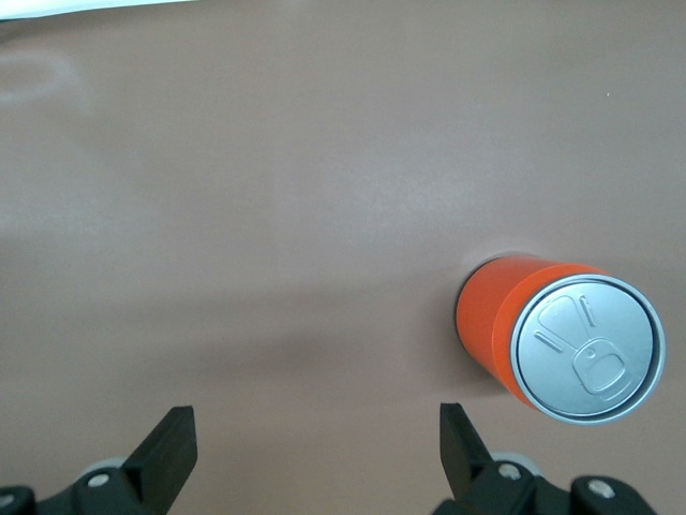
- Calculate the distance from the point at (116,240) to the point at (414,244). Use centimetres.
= 46.6
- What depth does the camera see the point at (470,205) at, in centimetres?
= 63.6
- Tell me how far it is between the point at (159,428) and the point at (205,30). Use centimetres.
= 62.9
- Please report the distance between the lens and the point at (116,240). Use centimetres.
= 64.8
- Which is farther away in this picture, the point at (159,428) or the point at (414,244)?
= point at (414,244)
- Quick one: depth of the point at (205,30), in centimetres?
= 62.8
